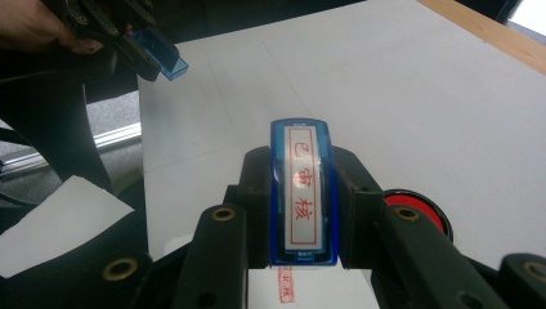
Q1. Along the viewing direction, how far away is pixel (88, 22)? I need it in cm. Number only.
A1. 22.9

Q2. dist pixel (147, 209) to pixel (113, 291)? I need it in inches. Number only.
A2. 9.5

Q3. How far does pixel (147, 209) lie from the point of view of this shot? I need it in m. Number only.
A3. 0.271

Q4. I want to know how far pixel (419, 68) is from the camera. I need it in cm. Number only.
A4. 37.6

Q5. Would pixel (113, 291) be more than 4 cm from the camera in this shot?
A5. yes

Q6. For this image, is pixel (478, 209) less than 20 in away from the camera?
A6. yes

